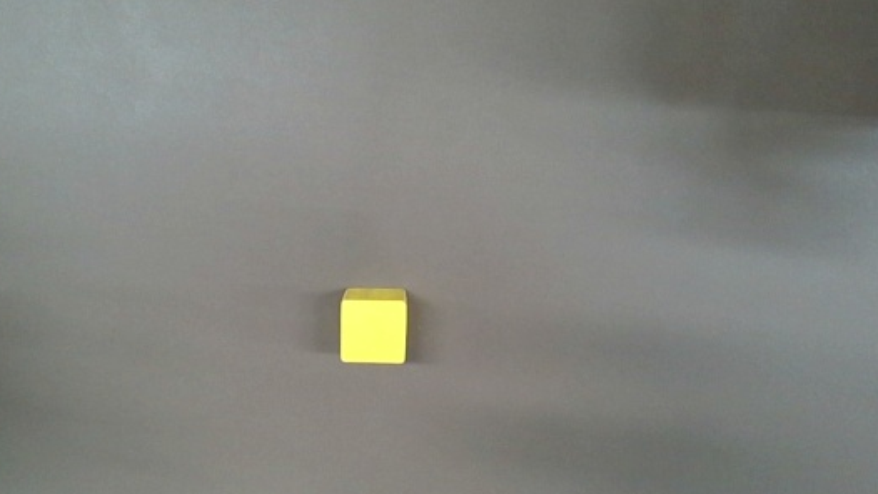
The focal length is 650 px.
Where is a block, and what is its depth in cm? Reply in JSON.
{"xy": [373, 312], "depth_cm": 48.0}
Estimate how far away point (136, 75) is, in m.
0.510
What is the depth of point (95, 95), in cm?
51.6
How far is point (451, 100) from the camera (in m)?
0.494
